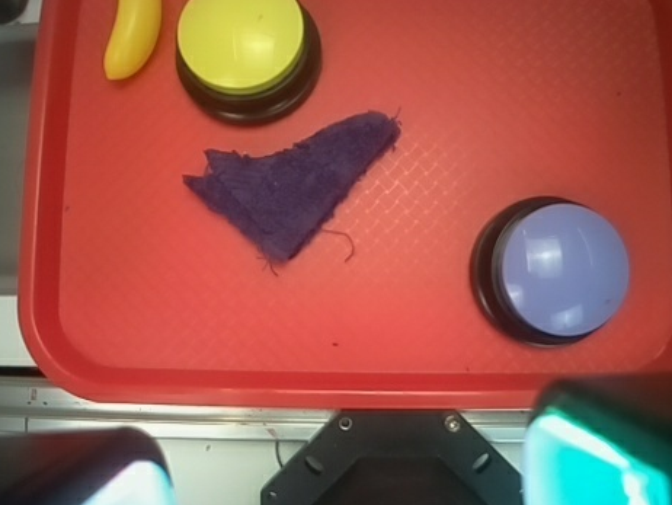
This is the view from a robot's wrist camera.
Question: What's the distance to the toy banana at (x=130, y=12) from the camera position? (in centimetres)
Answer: About 28.5 centimetres.

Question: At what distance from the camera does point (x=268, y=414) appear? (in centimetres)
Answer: About 27.8 centimetres.

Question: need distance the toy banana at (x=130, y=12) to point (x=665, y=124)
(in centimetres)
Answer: About 33.7 centimetres.

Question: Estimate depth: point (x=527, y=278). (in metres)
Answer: About 0.251 metres.

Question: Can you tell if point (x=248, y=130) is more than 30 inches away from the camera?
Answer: No.

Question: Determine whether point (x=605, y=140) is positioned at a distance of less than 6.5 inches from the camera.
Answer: No.

